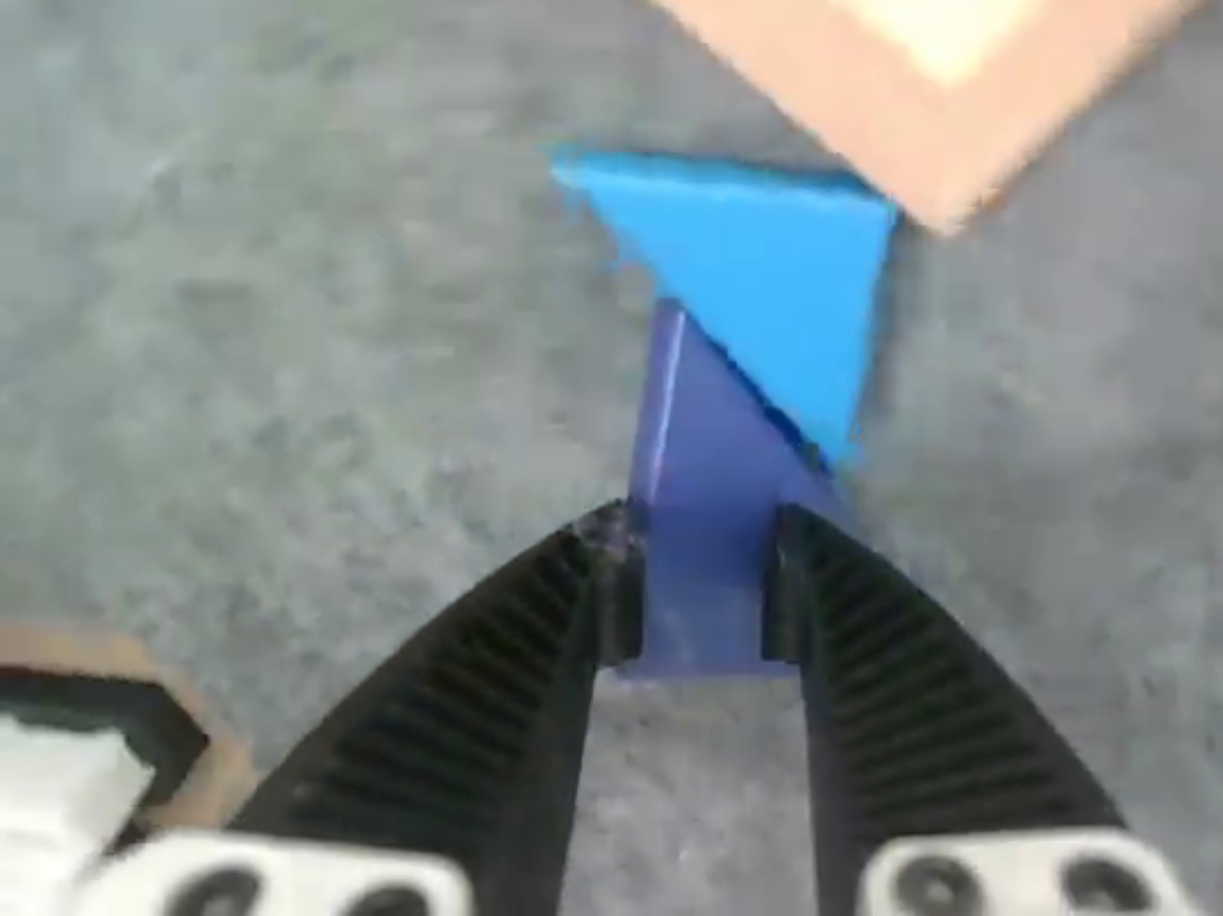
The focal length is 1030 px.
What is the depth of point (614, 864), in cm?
16.4
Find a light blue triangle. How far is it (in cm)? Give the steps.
Position in the image: (769, 255)
Endpoints: (694, 315), (841, 176)
Size in the image = sqrt((841 - 694)^2 + (315 - 176)^2) = 202 px
Actual size: about 2.2 cm
Depth = focal length * actual size / size in the image = 1030 * 2.2 / 202 = 11.2 cm
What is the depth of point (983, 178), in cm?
10.3
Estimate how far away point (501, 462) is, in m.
0.131
